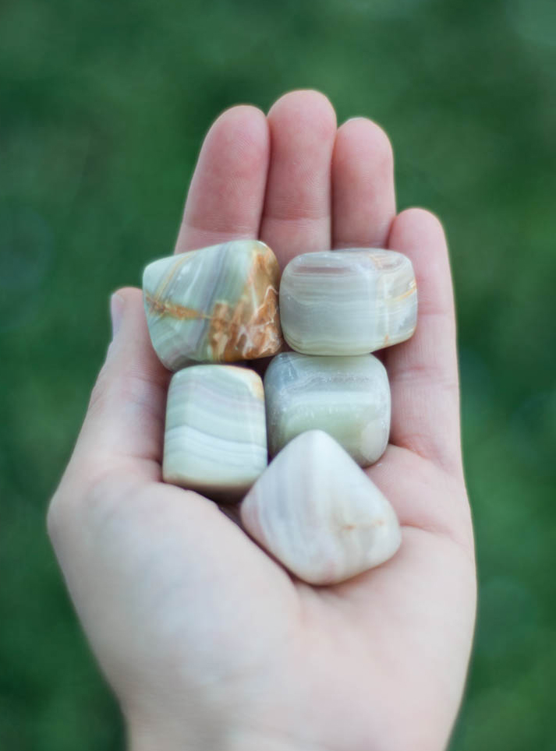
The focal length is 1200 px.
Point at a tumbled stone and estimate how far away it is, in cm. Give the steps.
Location: (320, 513)
Opposite edges: (267, 469), (382, 562)
Size in pixels = √((382 − 267)² + (562 − 469)²) = 148 px
True size ≈ 3.1 cm
Depth = focal length × true size / size in pixels = 1200 × 3.1 / 148 = 25.1 cm
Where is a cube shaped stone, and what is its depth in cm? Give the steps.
Location: (215, 430)
Opposite edges: (212, 494), (218, 366)
Size in pixels = √((218 − 212)² + (494 − 366)²) = 128 px
True size ≈ 2.8 cm
Depth = focal length × true size / size in pixels = 1200 × 2.8 / 128 = 26.2 cm
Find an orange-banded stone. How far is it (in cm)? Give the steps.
Location: (214, 304)
Opposite edges: (147, 322), (278, 287)
Size in pixels = √((278 − 147)² + (322 − 287)²) = 136 px
True size ≈ 3.1 cm
Depth = focal length × true size / size in pixels = 1200 × 3.1 / 136 = 27.4 cm
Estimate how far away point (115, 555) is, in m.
0.234
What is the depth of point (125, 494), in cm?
24.0
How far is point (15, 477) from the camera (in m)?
0.358
